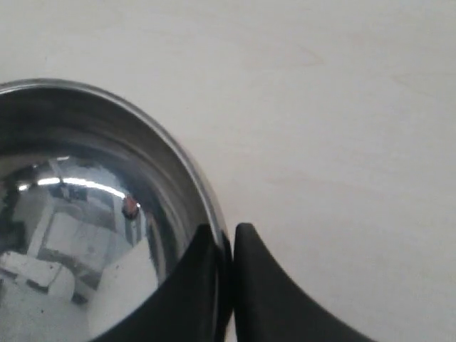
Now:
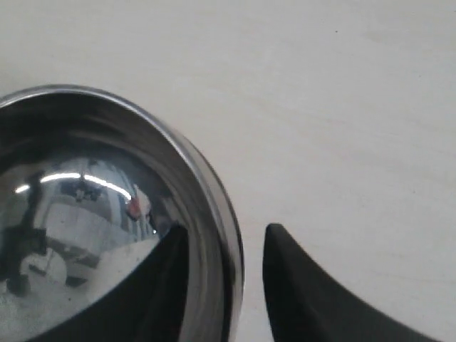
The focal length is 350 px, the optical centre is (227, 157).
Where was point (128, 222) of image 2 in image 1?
moved
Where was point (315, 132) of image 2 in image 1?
out of view
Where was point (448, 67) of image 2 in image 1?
out of view
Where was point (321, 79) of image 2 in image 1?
out of view
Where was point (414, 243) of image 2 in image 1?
out of view
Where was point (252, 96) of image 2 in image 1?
out of view
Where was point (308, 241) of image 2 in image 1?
out of view
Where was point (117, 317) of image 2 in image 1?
on the gripper
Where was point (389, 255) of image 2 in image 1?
out of view
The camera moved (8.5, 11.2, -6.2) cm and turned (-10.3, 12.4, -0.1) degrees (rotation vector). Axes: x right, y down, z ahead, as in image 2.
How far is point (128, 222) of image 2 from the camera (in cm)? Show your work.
Same point in image 1: it moved, so can't triangulate
Depth by eye ≈ 15.2 cm
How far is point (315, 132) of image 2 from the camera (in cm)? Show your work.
Same point in image 1: out of view, so can't triangulate
Depth by eye ≈ 20.3 cm
